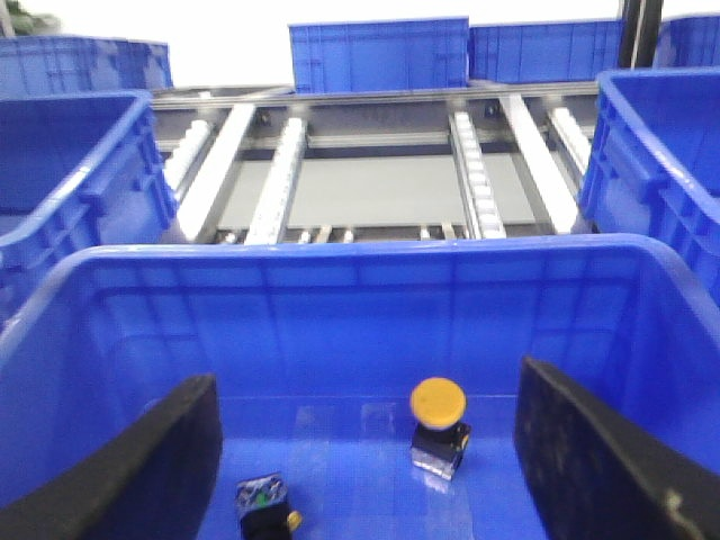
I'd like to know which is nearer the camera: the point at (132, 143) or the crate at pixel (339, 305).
crate at pixel (339, 305)

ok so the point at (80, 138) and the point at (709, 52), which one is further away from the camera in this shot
point at (709, 52)

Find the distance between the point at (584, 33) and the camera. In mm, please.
1608

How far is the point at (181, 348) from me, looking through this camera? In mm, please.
457

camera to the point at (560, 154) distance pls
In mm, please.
928

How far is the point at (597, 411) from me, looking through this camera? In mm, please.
91

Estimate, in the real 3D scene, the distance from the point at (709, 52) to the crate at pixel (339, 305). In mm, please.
1572

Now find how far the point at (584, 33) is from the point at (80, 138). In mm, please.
1439

